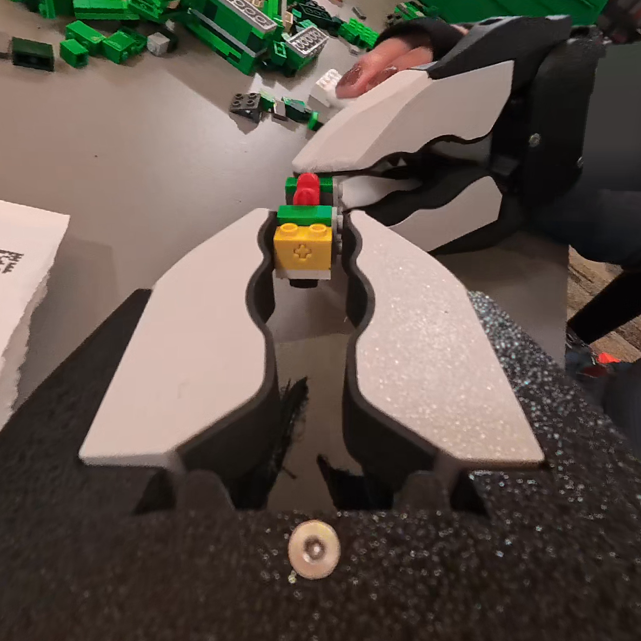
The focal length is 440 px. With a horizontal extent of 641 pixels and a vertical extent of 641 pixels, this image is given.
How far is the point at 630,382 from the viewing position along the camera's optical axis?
0.294m

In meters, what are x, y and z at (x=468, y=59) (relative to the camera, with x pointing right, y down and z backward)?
(0.052, -0.093, -0.141)

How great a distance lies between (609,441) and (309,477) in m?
0.108

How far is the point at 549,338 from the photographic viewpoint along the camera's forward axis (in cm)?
27.1

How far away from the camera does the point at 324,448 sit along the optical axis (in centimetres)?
16.9

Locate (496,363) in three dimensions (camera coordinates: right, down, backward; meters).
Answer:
(0.031, 0.007, -0.082)

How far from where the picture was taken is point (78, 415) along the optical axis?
71 mm

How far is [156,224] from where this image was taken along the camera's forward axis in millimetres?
176

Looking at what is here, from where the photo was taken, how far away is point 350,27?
1.129ft

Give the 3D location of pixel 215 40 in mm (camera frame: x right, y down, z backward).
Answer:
(-66, -175, -244)

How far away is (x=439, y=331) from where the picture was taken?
0.087 m

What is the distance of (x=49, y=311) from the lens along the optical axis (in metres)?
0.142

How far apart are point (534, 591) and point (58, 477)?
0.061 metres

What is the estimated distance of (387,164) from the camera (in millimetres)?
201
